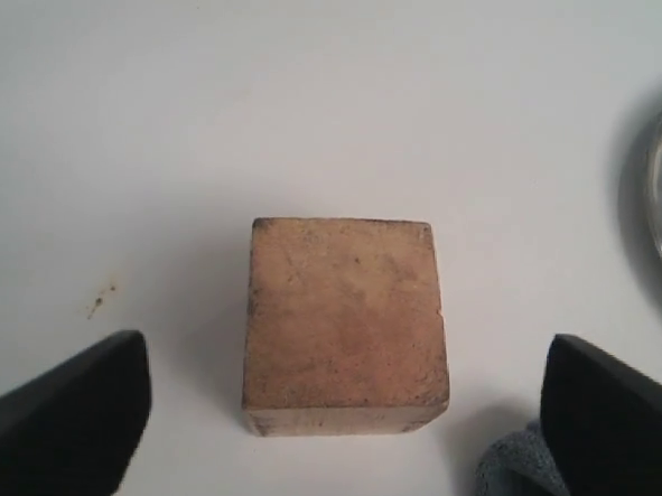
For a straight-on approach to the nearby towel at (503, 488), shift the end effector 0.073 meters right and 0.116 meters down.
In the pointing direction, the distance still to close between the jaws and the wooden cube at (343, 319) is 0.094 meters.
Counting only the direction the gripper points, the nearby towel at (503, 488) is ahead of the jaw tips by 0.096 meters.
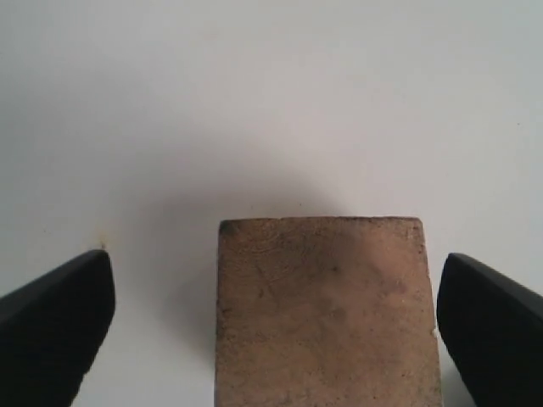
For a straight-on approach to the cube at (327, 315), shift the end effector 0.019 meters right and 0.021 meters down.
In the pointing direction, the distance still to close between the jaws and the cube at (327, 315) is 0.023 meters.
